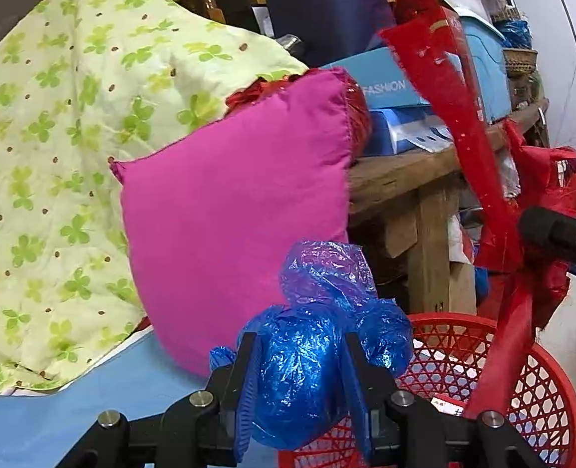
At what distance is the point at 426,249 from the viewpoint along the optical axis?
501 millimetres

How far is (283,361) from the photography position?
4.28 inches

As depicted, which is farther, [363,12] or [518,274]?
[363,12]

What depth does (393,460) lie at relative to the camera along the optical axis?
5.7 centimetres

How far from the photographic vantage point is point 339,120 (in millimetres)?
259

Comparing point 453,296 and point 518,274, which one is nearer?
point 518,274

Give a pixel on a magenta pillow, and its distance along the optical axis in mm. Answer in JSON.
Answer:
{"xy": [238, 215], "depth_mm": 293}

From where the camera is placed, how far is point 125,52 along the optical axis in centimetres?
58.6

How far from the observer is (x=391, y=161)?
42.0cm

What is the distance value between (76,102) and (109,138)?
0.349 m

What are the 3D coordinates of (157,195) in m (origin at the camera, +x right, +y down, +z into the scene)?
(-0.161, -0.050, 0.356)

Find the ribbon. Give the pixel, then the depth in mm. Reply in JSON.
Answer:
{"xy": [502, 354], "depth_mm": 93}

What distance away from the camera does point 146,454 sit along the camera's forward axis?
57mm

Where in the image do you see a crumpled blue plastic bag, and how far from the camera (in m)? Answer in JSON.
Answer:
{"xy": [303, 369], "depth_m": 0.107}

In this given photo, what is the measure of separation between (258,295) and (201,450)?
237 millimetres

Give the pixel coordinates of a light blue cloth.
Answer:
[48, 444]

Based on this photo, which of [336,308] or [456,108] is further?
[336,308]

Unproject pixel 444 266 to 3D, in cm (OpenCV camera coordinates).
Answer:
(31.2, 5.9, 55.3)

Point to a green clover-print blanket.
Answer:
[28, 155]

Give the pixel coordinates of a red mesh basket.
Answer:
(542,424)

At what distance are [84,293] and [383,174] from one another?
2.760 feet

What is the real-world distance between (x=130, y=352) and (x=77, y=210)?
0.484 meters

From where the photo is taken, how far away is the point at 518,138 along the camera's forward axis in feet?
0.356
